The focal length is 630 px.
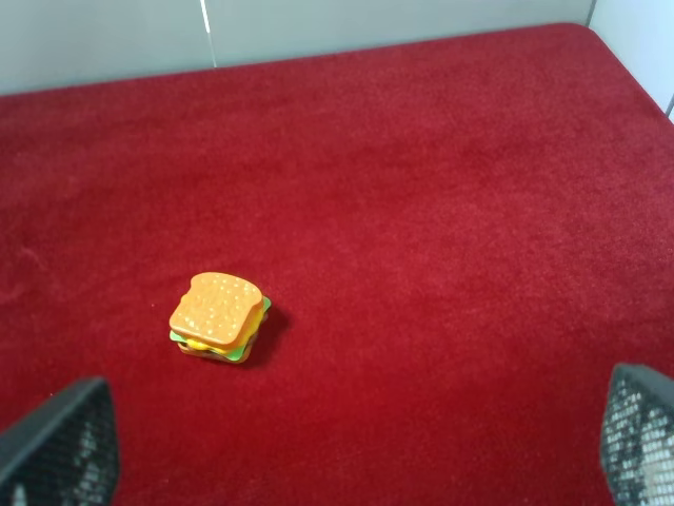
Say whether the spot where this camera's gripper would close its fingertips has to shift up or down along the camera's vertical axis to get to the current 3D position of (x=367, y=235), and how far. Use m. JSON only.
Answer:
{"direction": "up", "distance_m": 0.048}

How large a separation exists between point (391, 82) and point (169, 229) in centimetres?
26.9

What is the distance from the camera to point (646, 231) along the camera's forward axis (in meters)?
0.486

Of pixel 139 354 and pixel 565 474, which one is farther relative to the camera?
pixel 139 354

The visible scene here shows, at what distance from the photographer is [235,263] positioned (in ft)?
1.574

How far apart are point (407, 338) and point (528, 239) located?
0.132 m

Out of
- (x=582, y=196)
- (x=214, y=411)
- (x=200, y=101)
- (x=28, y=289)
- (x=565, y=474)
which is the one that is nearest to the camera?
(x=565, y=474)

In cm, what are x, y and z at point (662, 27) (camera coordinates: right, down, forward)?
(29.7, -20.7, 57.8)

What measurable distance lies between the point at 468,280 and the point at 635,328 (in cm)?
11.4

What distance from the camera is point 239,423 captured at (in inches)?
15.48

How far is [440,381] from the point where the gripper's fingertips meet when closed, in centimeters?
29.9

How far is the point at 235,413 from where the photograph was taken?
1.305ft

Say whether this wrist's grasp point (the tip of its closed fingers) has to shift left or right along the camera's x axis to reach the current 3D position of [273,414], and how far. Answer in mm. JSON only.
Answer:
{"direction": "left", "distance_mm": 43}

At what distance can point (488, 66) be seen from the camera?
0.638 m

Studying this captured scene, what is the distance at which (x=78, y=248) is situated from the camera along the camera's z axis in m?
0.495

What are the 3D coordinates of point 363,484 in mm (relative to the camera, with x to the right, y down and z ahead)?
(17, 130, 366)

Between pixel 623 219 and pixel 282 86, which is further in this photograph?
pixel 282 86

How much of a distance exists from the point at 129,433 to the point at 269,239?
0.577 ft

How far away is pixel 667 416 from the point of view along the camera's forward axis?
10.0cm

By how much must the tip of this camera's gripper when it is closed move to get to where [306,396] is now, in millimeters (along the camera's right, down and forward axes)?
(-23, 58, 284)

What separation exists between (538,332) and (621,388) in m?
0.331

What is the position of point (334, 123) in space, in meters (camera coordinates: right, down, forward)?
(-0.001, -0.123, 0.587)

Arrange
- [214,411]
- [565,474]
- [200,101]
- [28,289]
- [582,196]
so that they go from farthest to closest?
[200,101], [582,196], [28,289], [214,411], [565,474]

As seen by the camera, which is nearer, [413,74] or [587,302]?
[587,302]

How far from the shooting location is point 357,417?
393 mm

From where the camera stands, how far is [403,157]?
0.553 metres

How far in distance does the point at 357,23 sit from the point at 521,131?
20.8 centimetres
